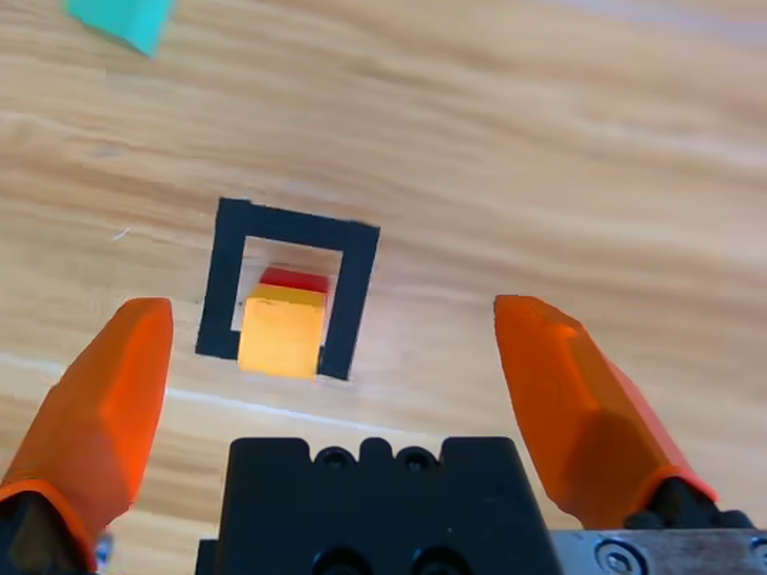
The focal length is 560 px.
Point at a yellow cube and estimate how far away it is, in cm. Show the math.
Position in the image: (285, 316)
Edges: (276, 375), (288, 287)
Size in the image = √((288 - 276)² + (375 - 287)²) = 89 px
Actual size ≈ 4.7 cm
Distance = focal length · actual size / size in the image = 560 · 4.7 / 89 = 29.6 cm
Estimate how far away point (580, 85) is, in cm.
33.6
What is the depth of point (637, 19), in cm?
32.9
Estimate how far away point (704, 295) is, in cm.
35.4
